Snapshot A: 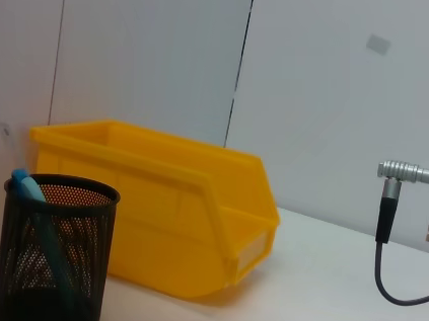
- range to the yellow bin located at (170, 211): 530 millimeters
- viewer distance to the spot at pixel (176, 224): 531 millimeters
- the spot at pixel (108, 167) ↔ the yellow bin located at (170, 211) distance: 69 millimeters
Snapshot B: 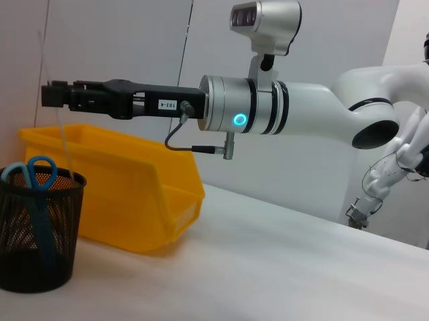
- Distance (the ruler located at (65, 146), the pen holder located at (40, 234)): 140 millimeters
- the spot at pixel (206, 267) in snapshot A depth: 528 millimeters
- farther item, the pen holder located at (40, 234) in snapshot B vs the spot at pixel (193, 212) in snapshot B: the spot at pixel (193, 212) in snapshot B
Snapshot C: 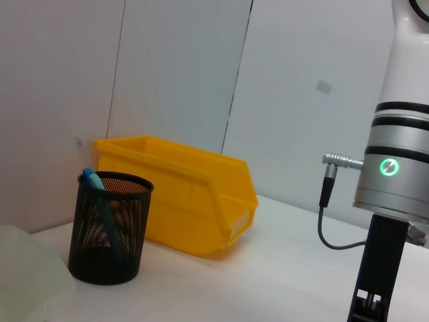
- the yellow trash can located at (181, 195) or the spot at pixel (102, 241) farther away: the yellow trash can located at (181, 195)
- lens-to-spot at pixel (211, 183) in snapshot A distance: 510 millimeters
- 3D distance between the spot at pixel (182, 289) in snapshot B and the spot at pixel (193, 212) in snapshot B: 142 millimeters
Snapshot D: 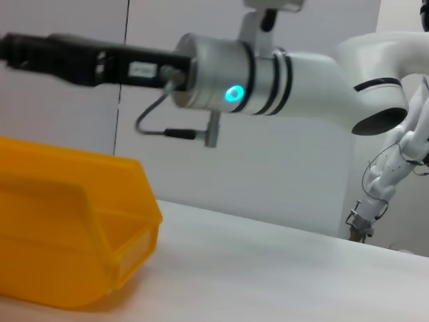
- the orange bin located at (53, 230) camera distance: 424 millimeters
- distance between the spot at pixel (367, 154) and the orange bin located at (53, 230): 2162 millimeters
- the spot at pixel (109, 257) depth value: 418 millimeters
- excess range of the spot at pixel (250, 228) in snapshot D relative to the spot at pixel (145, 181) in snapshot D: 220 millimeters
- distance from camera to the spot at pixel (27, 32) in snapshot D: 602 millimeters
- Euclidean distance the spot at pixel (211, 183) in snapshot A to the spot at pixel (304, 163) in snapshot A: 437 millimeters
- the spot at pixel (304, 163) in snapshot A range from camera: 925 millimeters
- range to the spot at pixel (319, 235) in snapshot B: 721 millimeters
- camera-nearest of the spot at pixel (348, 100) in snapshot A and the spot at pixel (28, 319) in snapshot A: the spot at pixel (28, 319) in snapshot A
